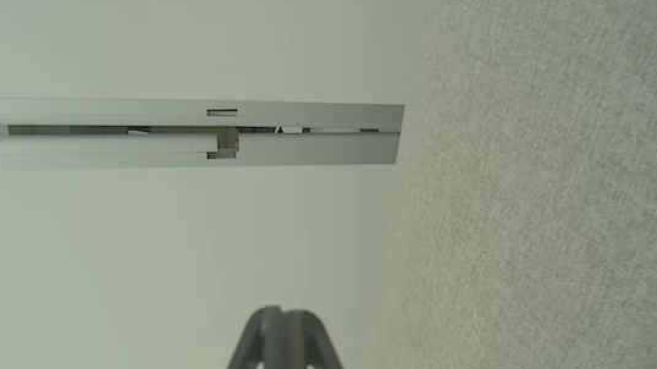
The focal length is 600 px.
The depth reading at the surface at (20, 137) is 497 mm.
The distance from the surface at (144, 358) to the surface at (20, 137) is 231 mm.
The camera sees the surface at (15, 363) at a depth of 527 mm.
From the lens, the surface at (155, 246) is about 529 mm away.
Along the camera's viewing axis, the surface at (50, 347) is 529 mm out.
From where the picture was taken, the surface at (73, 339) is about 529 mm away.
